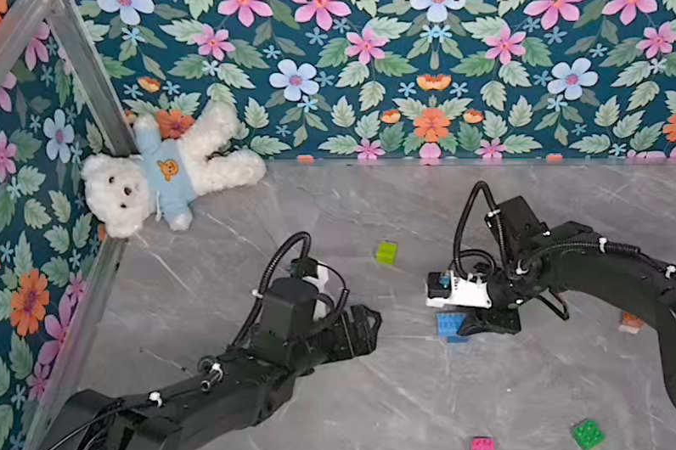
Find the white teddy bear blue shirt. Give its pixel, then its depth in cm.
(165, 175), 109.7 cm
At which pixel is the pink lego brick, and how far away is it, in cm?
(481, 447), 85.9 cm
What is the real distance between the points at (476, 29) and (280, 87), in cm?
36.3
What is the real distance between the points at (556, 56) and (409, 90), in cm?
26.6
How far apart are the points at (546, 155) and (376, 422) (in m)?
0.640
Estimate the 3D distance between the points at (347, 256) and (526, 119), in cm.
43.1
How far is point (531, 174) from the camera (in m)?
1.218
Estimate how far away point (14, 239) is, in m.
0.917
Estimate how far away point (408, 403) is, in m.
0.920
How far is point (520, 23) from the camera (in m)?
1.038
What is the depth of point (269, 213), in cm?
115.0
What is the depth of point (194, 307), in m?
1.024
